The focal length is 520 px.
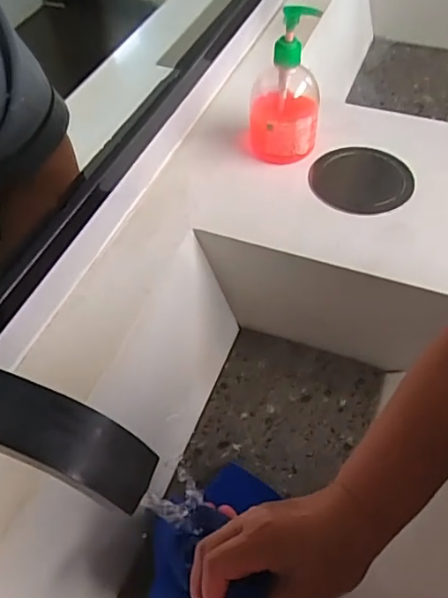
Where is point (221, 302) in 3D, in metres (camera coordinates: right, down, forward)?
(-0.002, 0.006, 0.661)

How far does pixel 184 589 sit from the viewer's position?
1.152ft

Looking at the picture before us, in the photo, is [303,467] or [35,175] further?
[303,467]

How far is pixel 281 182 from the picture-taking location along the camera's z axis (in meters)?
0.658

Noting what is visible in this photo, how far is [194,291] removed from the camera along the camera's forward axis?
61.4 cm

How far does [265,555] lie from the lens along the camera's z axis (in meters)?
0.308

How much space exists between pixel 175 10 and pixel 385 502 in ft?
3.107

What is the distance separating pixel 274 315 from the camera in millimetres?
667

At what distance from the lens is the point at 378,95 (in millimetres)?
1053

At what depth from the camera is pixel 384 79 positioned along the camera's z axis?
1.091m

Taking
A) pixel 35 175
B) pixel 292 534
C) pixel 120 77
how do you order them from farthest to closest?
pixel 120 77 → pixel 35 175 → pixel 292 534

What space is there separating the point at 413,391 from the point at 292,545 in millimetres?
125

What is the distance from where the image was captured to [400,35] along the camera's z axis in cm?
116.5

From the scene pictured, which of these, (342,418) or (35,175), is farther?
(342,418)

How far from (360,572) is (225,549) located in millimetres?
86

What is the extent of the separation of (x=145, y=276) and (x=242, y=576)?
1.082ft

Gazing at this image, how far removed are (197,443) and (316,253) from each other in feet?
0.852

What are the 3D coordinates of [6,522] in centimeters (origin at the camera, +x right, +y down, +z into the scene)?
(-16.7, 17.3, 40.4)

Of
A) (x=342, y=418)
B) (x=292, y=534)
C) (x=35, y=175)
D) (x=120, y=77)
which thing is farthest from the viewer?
(x=120, y=77)

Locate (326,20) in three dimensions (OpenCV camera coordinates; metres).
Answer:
(0.191, -0.511, 0.975)

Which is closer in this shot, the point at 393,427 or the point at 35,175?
the point at 393,427

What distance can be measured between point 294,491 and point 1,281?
0.503m

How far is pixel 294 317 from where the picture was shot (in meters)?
0.661
